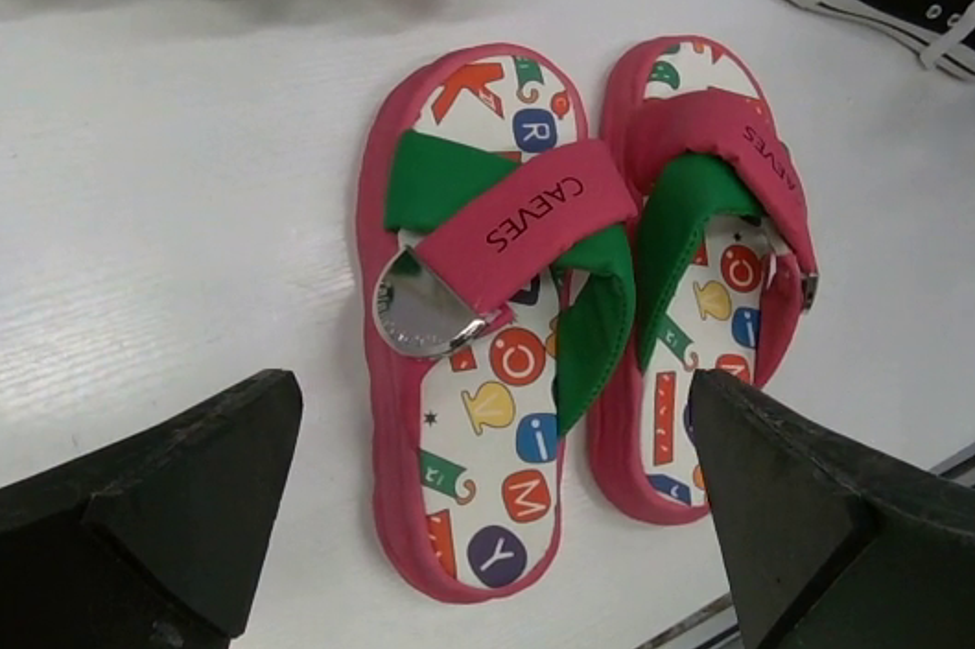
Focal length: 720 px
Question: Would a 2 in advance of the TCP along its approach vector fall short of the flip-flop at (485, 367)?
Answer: yes

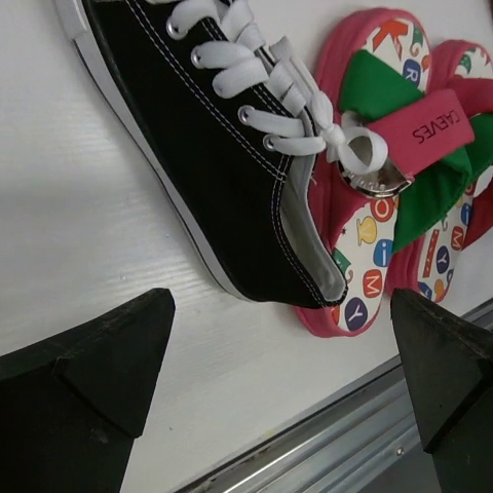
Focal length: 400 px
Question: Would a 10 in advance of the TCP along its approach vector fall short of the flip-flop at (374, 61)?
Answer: no

